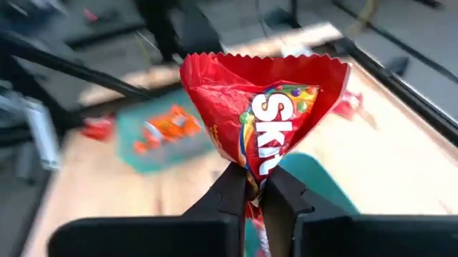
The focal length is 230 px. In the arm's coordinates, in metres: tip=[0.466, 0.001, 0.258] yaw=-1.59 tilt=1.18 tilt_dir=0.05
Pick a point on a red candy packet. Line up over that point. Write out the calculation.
Red candy packet: at (265, 107)
Where the gripper would land: (255, 167)
Gap right in the picture ≈ 0.007 m
Gap up in the picture ≈ 0.006 m
Picture right, in the arm's axes = (cos(yaw), sin(yaw)) = (cos(-1.59), sin(-1.59)) = (-0.019, -1.000)
Picture up, in the arm's axes = (-sin(yaw), cos(yaw)) = (1.000, -0.019)
Move = gap right * picture right + gap up * picture up = 0.007 * (-0.019, -1.000) + 0.006 * (1.000, -0.019) = (0.006, -0.007) m
Target = tip + move = (0.466, 0.001) + (0.006, -0.007) = (0.472, -0.006) m
Length of the move = sqrt(0.006^2 + (-0.007)^2) = 0.009 m
Lined up before the move (within 0.02 m)? 0.009 < 0.02, so yes
